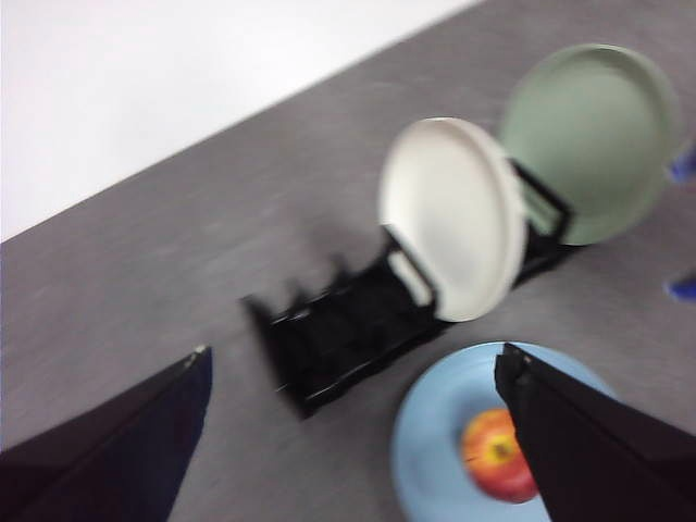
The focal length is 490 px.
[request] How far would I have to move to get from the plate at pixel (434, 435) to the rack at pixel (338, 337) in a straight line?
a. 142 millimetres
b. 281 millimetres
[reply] a
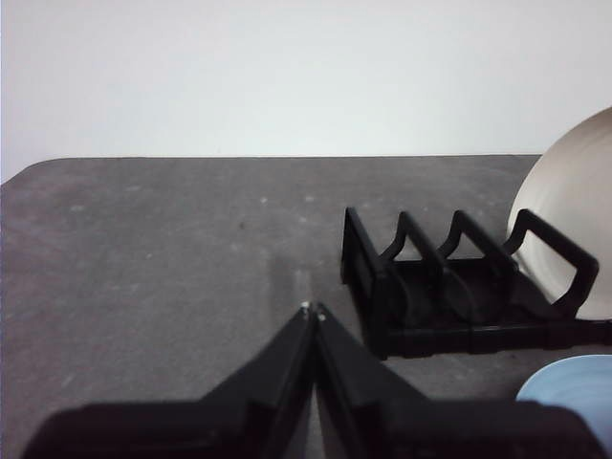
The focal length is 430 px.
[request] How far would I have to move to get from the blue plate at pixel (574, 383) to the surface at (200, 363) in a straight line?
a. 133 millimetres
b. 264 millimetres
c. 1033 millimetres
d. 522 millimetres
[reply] b
